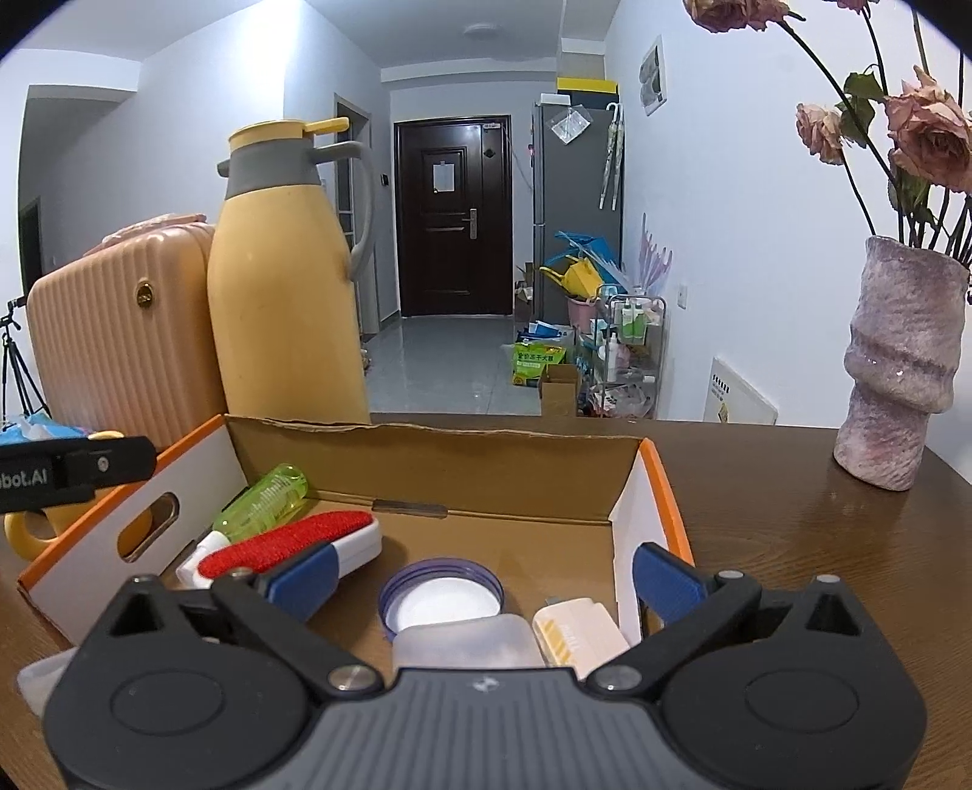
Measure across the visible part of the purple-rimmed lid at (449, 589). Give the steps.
Real span ≈ 6.6 cm
Edge pixels: (379, 606), (497, 578)
Span in the image = √((497 − 379)² + (606 − 578)²) = 121 px
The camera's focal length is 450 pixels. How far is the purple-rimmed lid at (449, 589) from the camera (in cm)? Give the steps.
Depth = focal length × real span / span in the image = 450 × 6.6 / 121 = 24.5 cm
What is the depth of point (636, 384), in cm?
192.5
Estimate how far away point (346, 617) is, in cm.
23.4
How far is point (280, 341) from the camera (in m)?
0.34
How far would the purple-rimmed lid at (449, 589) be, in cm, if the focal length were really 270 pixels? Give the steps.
Depth = focal length × real span / span in the image = 270 × 6.6 / 121 = 14.7 cm
